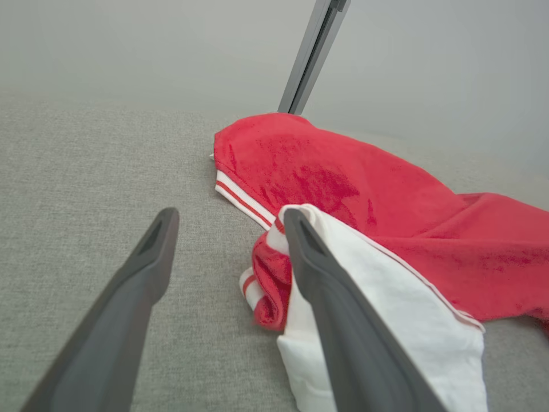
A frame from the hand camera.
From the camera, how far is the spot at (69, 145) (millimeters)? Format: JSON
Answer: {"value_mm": 227}
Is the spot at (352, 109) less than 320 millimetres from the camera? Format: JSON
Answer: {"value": false}
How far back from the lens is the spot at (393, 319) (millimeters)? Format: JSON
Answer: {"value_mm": 164}
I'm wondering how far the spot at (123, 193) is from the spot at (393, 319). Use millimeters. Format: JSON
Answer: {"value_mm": 199}
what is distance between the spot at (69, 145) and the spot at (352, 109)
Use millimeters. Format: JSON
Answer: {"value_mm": 651}
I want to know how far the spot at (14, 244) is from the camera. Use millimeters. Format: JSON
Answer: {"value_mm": 151}
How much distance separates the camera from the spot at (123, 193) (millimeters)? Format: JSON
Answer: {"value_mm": 204}
